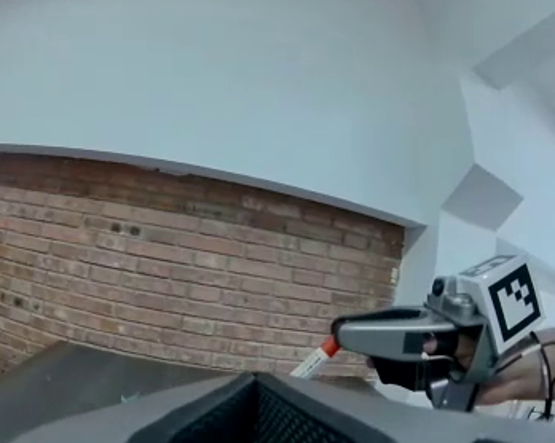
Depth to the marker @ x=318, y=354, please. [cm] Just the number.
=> 22.2
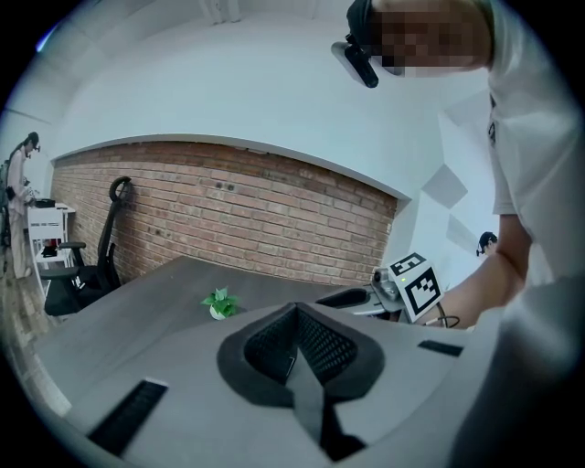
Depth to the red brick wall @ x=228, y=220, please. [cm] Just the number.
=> 72.2
